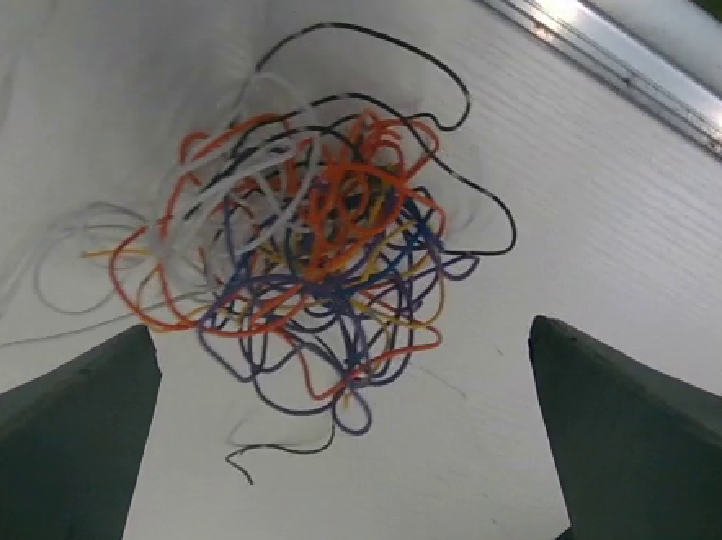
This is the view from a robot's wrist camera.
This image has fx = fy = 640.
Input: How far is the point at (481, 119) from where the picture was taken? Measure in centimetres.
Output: The camera is 22.1 cm from the point at (481, 119).
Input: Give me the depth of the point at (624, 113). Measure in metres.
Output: The point at (624, 113) sits about 0.223 m away.
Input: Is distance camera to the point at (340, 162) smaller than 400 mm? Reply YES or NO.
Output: YES
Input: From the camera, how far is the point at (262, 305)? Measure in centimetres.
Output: I'd say 20.5 cm.
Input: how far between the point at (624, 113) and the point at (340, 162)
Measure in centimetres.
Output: Somewhere around 10.7 cm.
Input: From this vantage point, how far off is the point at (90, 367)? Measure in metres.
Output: 0.112 m from the camera.
